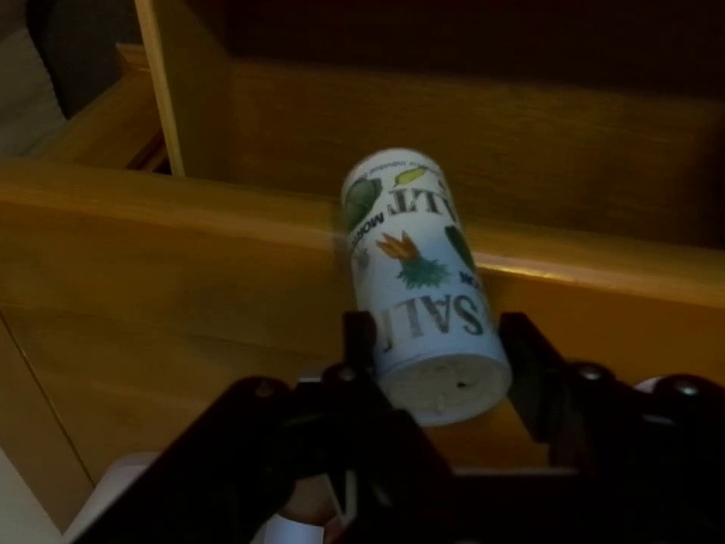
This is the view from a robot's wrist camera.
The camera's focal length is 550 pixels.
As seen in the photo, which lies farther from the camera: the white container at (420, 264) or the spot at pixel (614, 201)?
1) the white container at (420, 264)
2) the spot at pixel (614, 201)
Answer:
2
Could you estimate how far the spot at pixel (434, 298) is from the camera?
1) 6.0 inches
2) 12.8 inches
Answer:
1
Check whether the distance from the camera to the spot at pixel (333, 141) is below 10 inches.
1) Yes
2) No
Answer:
2
